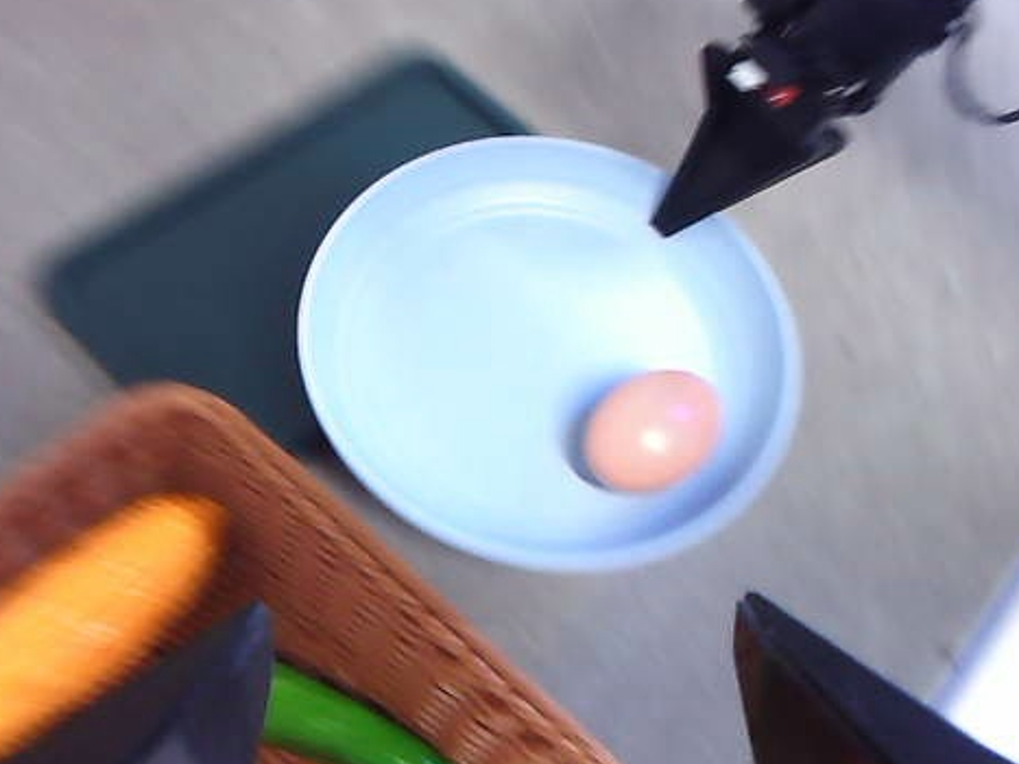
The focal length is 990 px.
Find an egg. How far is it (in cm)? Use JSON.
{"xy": [649, 426], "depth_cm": 43.2}
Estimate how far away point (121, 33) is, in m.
0.604
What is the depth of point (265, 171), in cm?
55.3
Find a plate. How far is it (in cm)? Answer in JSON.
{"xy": [450, 321], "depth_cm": 46.3}
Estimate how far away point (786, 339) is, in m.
0.453
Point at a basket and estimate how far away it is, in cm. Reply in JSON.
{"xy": [428, 673], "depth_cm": 38.0}
